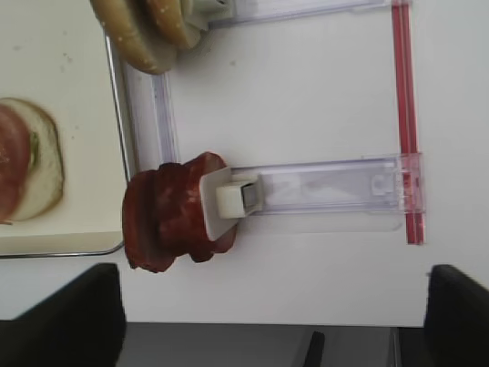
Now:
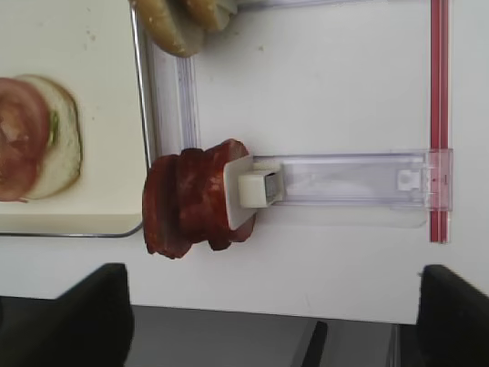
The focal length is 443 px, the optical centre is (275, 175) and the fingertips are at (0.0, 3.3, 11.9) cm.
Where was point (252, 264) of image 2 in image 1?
[236, 275]
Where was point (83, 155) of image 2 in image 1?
[64, 175]
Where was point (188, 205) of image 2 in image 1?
[168, 218]
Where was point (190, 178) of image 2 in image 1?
[168, 191]
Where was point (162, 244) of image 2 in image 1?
[144, 258]
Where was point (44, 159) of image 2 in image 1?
[26, 181]
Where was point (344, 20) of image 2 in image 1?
[312, 33]
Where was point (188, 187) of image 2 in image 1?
[166, 200]
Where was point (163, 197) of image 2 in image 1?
[142, 212]
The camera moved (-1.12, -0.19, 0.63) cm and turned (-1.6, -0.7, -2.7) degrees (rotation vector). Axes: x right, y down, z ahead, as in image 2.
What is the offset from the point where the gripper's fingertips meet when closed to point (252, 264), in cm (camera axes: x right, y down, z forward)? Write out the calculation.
Same point in image 1: (236, 275)
Lens distortion: small
Corrected for the turn = (236, 275) rotated by (1.6, 0.7, 2.7) degrees = (237, 260)
Shift in x = 237 - 252 = -15 px
Pixels from centre = 237 - 275 = -38 px
Depth = (focal length × move right - pixels from centre × move ahead) / shift = (443 × (-1.12) - (-38) × 0.63) / (-15) = (-496.16 - (-23.94)) / (-15) = -472.22 / (-15) = 31.5 cm
Right of the camera = (x - centre x) × depth / focal length = (252 - 275) × 31.5 / 443 = -1.6 cm
Down from the camera = (y - centre y) × depth / focal length = (264 - 175) × 31.5 / 443 = 6.3 cm
Offset = (right, down, depth) - fingertips = (-1.6, 6.3, 31.5) - (0.0, 3.3, 11.9) = (-1.6, 3.0, 19.6) cm
If I closed now, would that point be between the fingertips? no
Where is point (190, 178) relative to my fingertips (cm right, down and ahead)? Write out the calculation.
Same point in image 1: (168, 191)
Lens distortion: small
Corrected for the turn = (168, 191) rotated by (1.6, 0.7, 2.7) degrees = (173, 174)
Shift in x = 173 - 190 = -17 px
Pixels from centre = 173 - 275 = -102 px
Depth = (focal length × move right - pixels from centre × move ahead) / shift = (443 × (-1.12) - (-102) × 0.63) / (-17) = (-496.16 - (-64.26)) / (-17) = -431.9 / (-17) = 25.4 cm
Right of the camera = (x - centre x) × depth / focal length = (190 - 275) × 25.4 / 443 = -4.9 cm
Down from the camera = (y - centre y) × depth / focal length = (178 - 175) × 25.4 / 443 = 0.2 cm
Offset = (right, down, depth) - fingertips = (-4.9, 0.2, 25.4) - (0.0, 3.3, 11.9) = (-4.9, -3.1, 13.5) cm
If I closed now, would that point be between the fingertips? no
